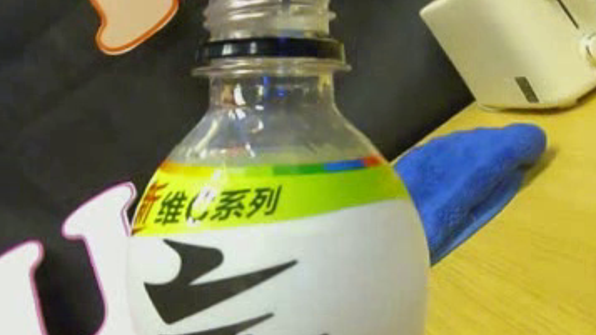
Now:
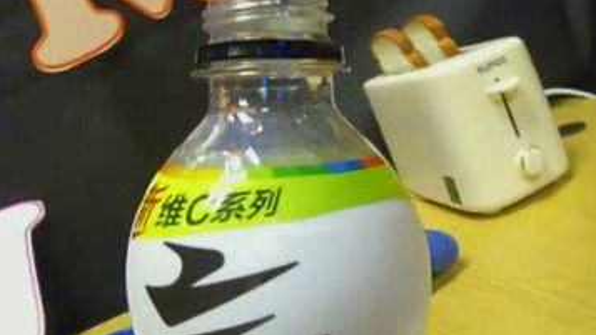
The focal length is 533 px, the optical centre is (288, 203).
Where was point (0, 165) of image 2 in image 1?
[85, 155]
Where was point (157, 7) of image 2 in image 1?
out of view
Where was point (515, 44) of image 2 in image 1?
out of view
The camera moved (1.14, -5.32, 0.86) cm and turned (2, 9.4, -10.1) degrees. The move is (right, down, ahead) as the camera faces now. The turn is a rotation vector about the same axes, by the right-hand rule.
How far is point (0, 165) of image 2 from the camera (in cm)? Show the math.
In image 1: (85, 155)
Lens distortion: too large to triangulate
Depth ≈ 60.5 cm
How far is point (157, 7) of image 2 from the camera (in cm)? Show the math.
In image 1: out of view, so can't triangulate
Depth ≈ 62.0 cm
